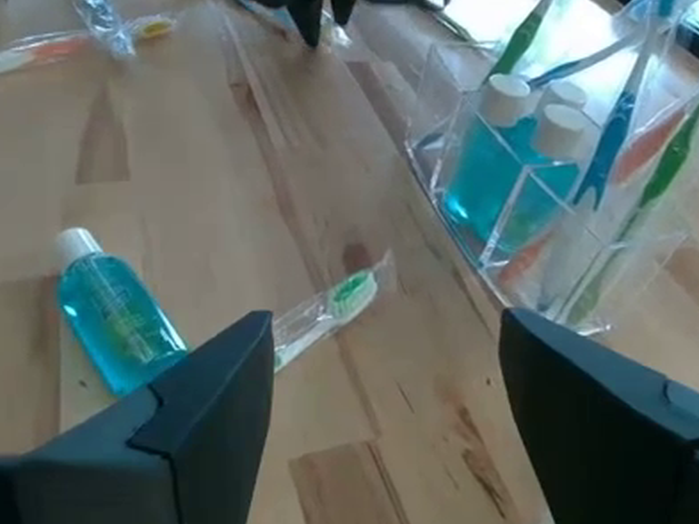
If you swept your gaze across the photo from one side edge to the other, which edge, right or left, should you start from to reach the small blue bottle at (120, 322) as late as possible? right
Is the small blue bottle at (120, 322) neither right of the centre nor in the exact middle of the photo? yes
